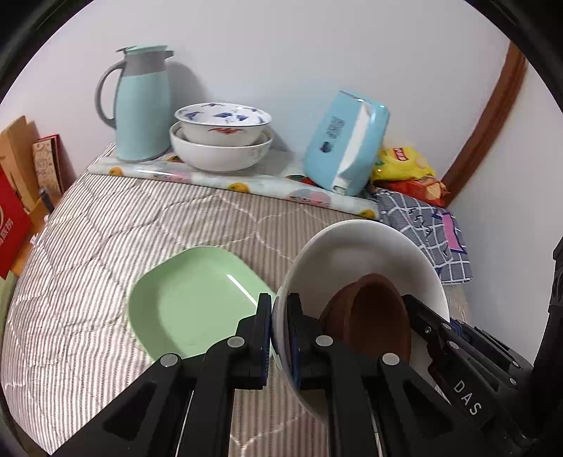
<question>How far is the green square plate at (190, 302) away from the light blue kettle at (142, 111)? Report lengths in inches. A rough figure will do.</question>
<answer>14 inches</answer>
<question>How far from the camera would you say the green square plate at (190, 302) is? Report lengths in inches. A rough figure will do.</question>
<answer>8 inches</answer>
<question>For this image, determine the depth of the light blue kettle at (142, 111). Report lengths in inches. A rough figure will do.</question>
<answer>11 inches</answer>
<question>Quick one: the point at (296, 193) or the brown bowl at (373, 316), which is farther out from the camera?</question>
<answer>the point at (296, 193)</answer>
<question>If I'm looking through this camera, how far away is the point at (284, 300)? Report lengths in inches. A rough figure will do.</question>
<answer>4 inches</answer>
